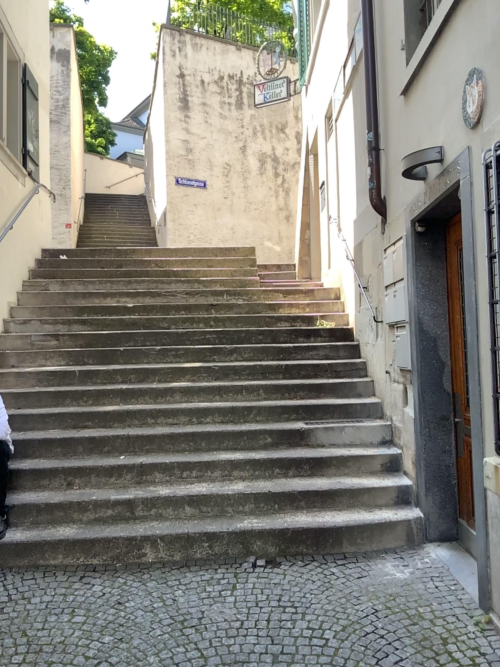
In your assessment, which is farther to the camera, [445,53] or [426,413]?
[426,413]

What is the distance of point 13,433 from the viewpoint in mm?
4724

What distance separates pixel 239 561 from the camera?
12.2 feet

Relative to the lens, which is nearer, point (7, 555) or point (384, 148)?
point (7, 555)

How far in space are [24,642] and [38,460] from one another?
5.81ft

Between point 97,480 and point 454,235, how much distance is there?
9.72 feet

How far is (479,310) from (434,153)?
42.7 inches

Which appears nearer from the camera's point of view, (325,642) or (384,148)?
(325,642)

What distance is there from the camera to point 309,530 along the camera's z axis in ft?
12.7

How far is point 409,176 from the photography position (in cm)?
395

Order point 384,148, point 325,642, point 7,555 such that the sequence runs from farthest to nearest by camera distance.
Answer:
point 384,148, point 7,555, point 325,642

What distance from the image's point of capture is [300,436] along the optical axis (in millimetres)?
4823

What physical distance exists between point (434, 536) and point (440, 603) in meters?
0.93

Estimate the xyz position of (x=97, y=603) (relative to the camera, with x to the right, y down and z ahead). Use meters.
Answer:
(-0.83, 1.46, 3.22)

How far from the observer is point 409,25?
3.98 metres

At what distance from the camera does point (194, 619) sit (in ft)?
9.94

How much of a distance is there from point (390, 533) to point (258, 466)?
42.8 inches

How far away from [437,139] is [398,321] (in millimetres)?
1547

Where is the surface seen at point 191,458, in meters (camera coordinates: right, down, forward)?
(-0.44, 0.95, 4.57)

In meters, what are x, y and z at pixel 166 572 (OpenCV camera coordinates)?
(-0.50, 1.44, 3.59)

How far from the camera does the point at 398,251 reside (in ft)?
14.5

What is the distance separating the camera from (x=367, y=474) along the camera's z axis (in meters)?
4.35

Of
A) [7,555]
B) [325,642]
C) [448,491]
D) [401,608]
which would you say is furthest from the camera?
[448,491]
